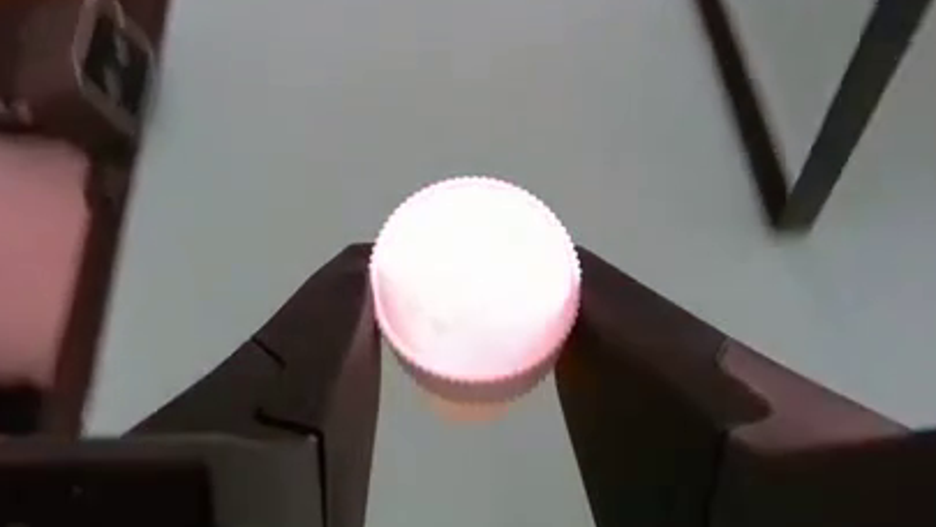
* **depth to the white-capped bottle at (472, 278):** 9.1cm.
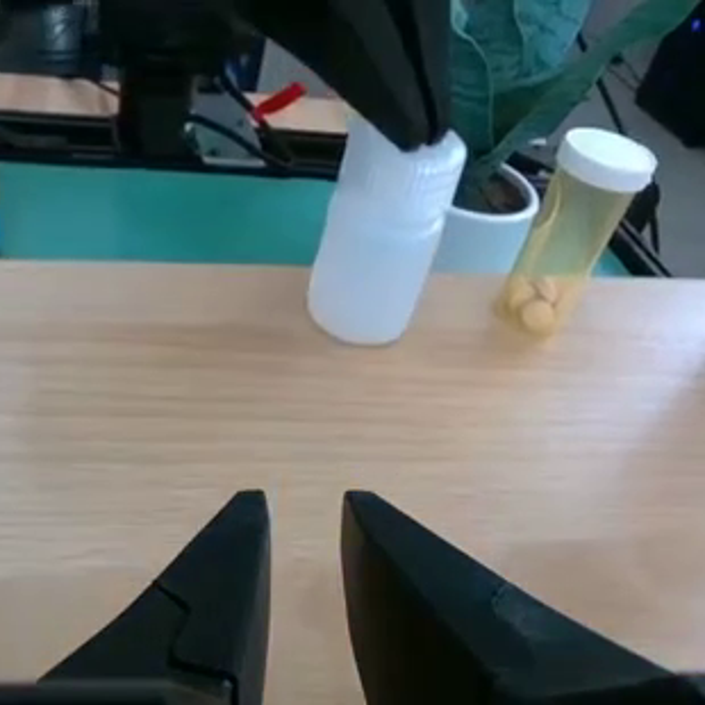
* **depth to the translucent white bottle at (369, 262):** 20.8cm.
